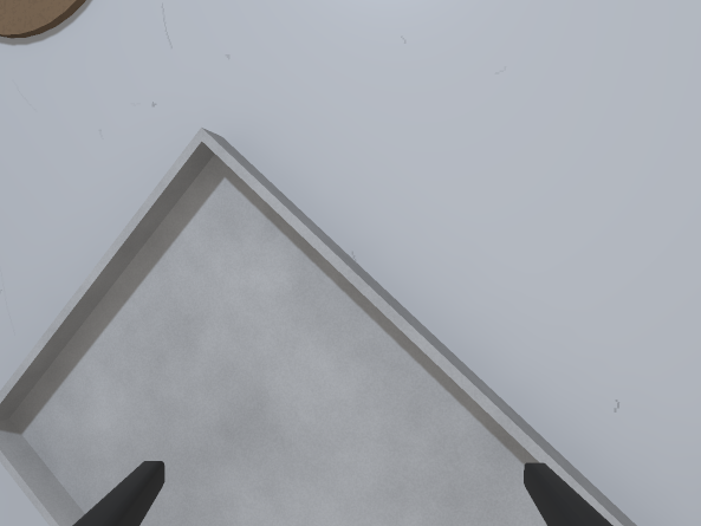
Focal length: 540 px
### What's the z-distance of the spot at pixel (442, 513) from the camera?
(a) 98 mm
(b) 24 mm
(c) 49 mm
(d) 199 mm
(d) 199 mm

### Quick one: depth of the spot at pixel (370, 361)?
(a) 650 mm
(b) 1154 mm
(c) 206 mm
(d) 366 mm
(c) 206 mm

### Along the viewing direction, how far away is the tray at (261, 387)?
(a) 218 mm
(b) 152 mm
(a) 218 mm

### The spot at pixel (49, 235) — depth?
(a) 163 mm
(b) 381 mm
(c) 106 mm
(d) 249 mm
(d) 249 mm

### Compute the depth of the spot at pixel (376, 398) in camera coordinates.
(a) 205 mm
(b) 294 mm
(a) 205 mm

